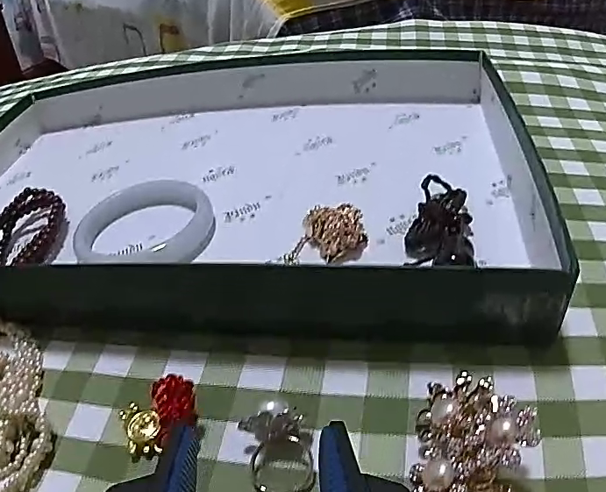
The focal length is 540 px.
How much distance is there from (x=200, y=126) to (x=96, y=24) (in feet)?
3.045

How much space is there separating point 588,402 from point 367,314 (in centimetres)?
8.3

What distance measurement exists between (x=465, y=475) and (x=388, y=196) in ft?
0.497

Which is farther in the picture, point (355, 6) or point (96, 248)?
point (355, 6)

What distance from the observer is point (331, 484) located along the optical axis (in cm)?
9.4

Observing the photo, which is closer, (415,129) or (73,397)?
(73,397)

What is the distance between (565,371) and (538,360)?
0.011m

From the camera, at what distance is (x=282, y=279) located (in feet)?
0.571

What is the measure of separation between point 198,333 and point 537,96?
282 millimetres

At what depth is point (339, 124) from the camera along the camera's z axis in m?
0.325

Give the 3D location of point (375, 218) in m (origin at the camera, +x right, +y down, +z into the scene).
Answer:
(0.033, -0.013, 0.245)

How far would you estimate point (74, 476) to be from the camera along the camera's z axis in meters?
0.154

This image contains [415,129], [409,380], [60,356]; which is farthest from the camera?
[415,129]

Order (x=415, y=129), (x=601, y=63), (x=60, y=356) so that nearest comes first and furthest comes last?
(x=60, y=356), (x=415, y=129), (x=601, y=63)

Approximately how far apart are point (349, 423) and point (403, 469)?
24mm

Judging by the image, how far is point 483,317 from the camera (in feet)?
0.571

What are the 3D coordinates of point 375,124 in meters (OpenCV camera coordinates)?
(0.044, -0.073, 0.319)

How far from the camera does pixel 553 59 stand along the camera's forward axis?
1.506ft

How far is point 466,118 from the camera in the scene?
12.47 inches

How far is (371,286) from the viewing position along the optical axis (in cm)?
17.1

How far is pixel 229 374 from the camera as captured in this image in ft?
0.605

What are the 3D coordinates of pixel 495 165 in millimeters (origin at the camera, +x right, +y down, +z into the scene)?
(102, -44, 273)

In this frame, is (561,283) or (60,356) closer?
(561,283)
